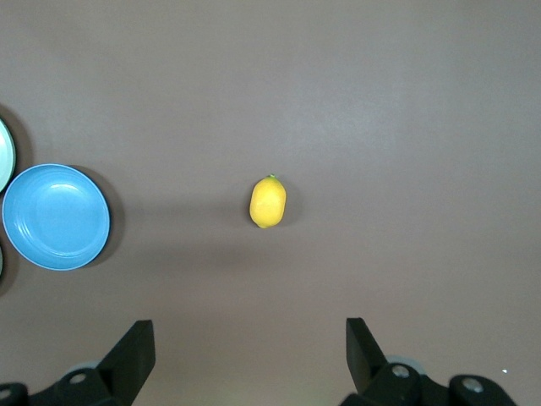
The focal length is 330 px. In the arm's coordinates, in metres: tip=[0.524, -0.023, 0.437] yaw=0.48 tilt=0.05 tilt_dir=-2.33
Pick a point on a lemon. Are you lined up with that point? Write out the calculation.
Lemon: at (267, 203)
Where the gripper would land: (275, 209)
Error right in the image ≈ -0.013 m
Error up in the image ≈ 0.011 m
Image right, in the arm's axes = (cos(yaw), sin(yaw)) = (cos(0.48), sin(0.48)) = (0.887, 0.462)
Image up, in the arm's axes = (-sin(yaw), cos(yaw)) = (-0.462, 0.887)
Move = error right × image right + error up × image up = -0.013 × (0.887, 0.462) + 0.011 × (-0.462, 0.887) = (-0.017, 0.004) m
Target = tip + move = (0.524, -0.023) + (-0.017, 0.004) = (0.507, -0.019) m
Distance to move = √((-0.017)² + 0.004²) = 0.017 m
Lined up (within 0.02 m)? 0.017 < 0.02, so yes
